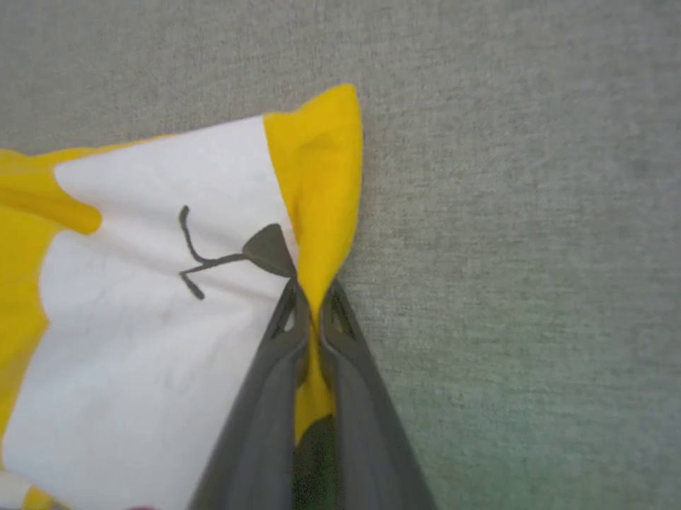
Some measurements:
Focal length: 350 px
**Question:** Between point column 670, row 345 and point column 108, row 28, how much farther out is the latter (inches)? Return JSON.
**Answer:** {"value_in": 1.9}

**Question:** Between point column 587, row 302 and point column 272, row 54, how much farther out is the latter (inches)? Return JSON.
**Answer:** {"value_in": 1.0}

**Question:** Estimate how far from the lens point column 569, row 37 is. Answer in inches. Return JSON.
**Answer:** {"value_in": 3.6}

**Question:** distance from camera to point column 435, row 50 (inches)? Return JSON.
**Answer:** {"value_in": 3.8}

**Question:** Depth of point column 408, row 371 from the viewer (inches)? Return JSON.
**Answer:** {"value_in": 3.6}

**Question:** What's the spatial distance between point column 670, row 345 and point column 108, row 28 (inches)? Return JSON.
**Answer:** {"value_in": 8.1}

